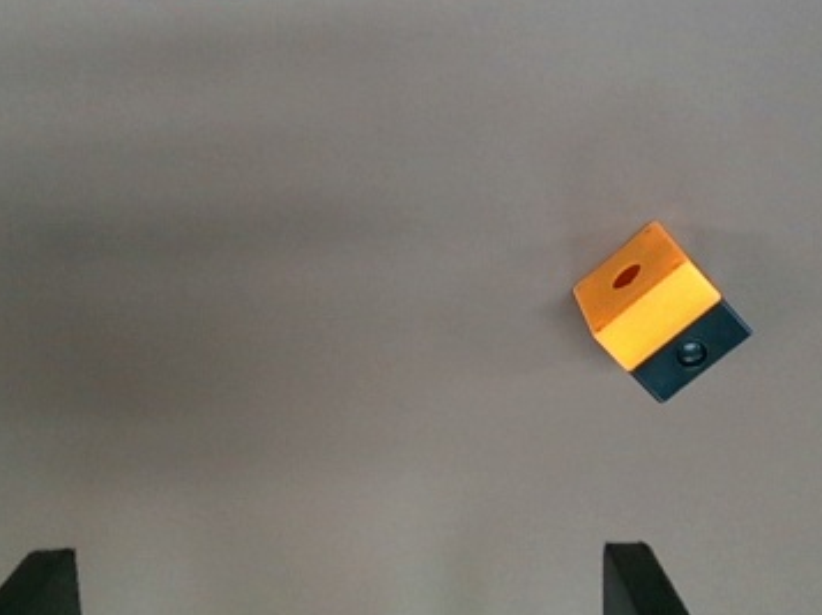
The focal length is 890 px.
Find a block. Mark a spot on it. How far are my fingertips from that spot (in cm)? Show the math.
Where the fingertips would meet: pixel (343, 560), depth ≈ 16.4 cm
Block: pixel (655, 312), depth ≈ 52.3 cm
Ahead = object depth − fingertip depth = 52.3 − 16.4 = 35.9 cm
Right of the fingertips ≈ 15.9 cm
Down from the fingertips ≈ -1.5 cm
Distance = √(ahead² + right² + down²) = √(35.9² + 15.9² + (-1.5)²) = 39.3 cm
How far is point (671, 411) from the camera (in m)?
0.630
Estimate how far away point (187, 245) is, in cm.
59.0
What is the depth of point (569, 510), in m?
0.659
